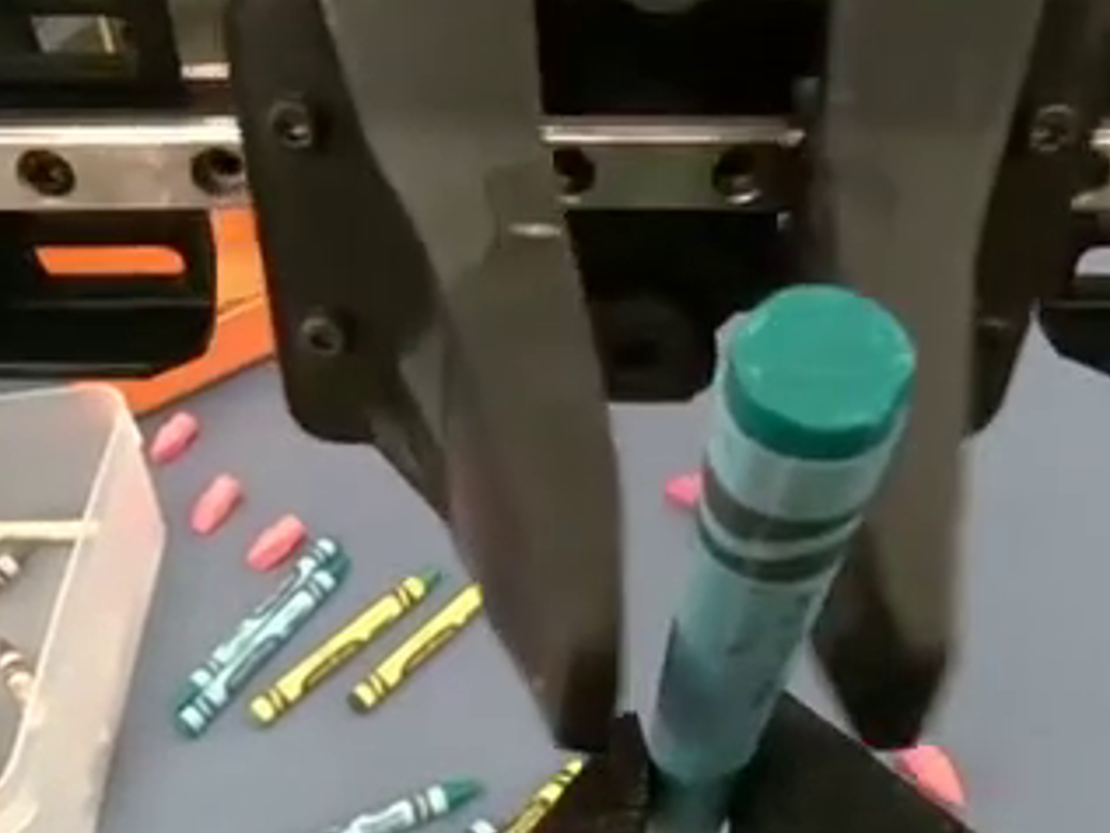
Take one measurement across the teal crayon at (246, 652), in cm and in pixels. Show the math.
Real size ≈ 9.0 cm
Endpoints: (180, 725), (341, 550)
Size in pixels = sqrt((341 - 180)^2 + (725 - 550)^2) = 238 px
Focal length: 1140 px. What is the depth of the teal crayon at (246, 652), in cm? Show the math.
Depth = focal length * real size / size in pixels = 1140 * 9.0 / 238 = 43.1 cm
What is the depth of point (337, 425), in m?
0.139
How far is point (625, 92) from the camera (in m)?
0.134
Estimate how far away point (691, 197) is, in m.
0.135
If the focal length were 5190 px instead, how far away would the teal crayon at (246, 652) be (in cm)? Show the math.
Depth = focal length * real size / size in pixels = 5190 * 9.0 / 238 = 196.3 cm
